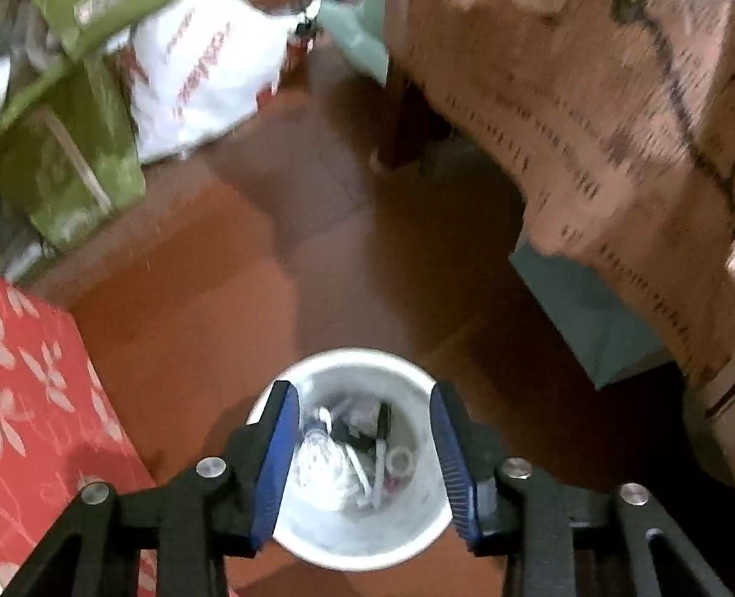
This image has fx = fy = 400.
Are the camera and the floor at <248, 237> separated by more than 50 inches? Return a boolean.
False

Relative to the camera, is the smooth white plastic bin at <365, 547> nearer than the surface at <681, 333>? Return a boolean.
False

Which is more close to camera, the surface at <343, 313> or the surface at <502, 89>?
surface at <502, 89>

